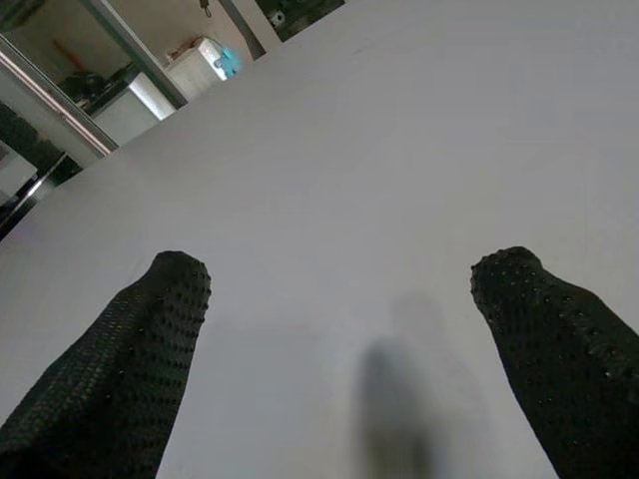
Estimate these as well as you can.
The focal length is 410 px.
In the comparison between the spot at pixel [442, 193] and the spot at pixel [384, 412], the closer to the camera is the spot at pixel [384, 412].
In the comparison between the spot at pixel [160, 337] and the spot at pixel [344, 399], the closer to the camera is the spot at pixel [160, 337].
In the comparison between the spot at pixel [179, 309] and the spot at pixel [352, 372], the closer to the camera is the spot at pixel [179, 309].
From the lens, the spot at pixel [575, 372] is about 7 centimeters away.
